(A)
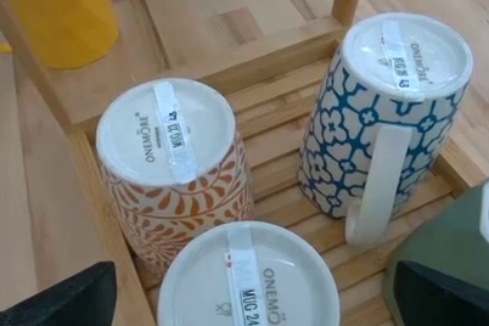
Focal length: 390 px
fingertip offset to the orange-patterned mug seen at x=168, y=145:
left by 3.6 centimetres, up by 2.0 centimetres and forward by 8.0 centimetres
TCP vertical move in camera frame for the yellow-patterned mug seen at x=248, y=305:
down
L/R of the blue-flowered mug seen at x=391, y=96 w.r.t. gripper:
right
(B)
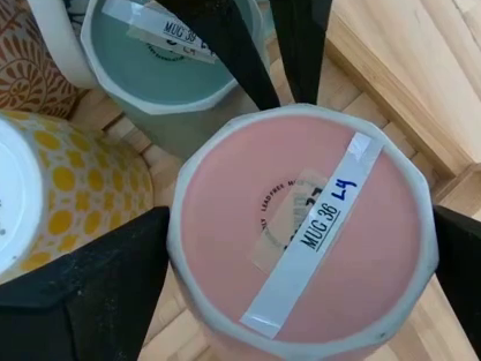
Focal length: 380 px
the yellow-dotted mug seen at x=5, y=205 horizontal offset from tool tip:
left by 10.4 centimetres
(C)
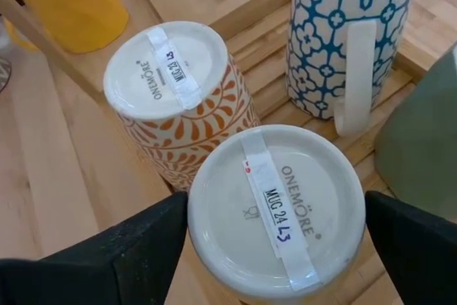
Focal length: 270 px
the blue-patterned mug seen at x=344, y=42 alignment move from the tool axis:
right by 4.5 centimetres and up by 6.1 centimetres
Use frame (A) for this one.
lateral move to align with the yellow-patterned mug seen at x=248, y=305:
left by 0.2 centimetres
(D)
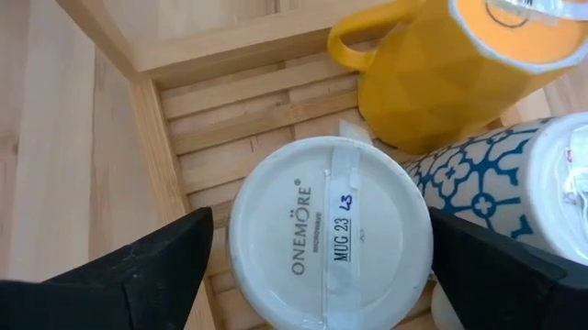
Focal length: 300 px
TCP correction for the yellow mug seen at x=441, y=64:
right by 6.0 centimetres and up by 5.2 centimetres
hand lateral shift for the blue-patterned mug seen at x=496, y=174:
right by 6.7 centimetres
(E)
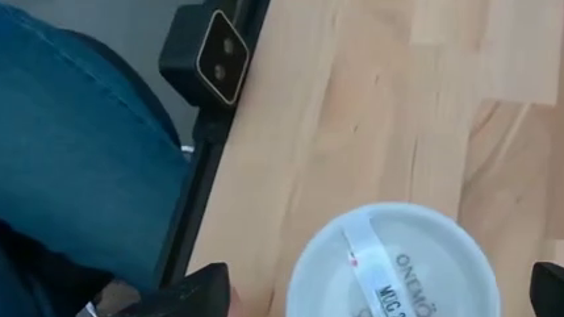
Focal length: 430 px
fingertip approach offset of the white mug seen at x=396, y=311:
1.1 centimetres
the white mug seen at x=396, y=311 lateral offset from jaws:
right by 0.4 centimetres
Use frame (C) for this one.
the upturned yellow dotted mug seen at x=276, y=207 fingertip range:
1.0 centimetres
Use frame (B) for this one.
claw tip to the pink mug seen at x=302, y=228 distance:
0.9 centimetres
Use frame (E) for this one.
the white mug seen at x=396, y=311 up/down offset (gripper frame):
down by 1.8 centimetres
